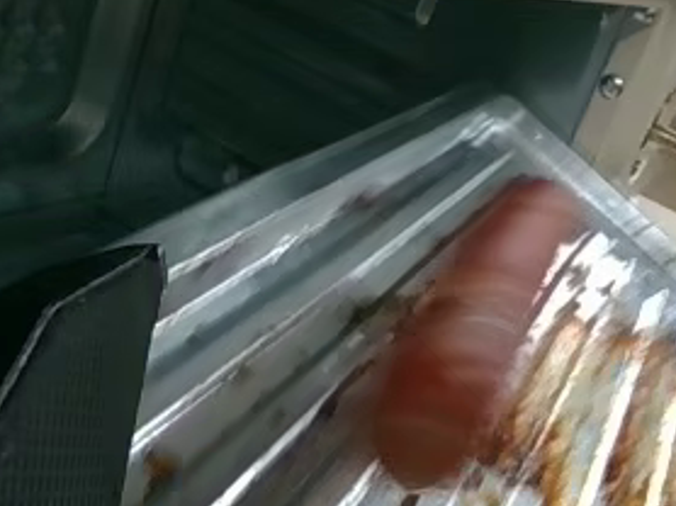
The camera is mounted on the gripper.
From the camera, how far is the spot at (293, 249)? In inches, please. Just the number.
8
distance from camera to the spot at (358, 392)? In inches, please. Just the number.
8
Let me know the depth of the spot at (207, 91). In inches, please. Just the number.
16
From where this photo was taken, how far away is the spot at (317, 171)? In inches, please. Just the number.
10
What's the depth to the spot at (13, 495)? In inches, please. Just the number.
3
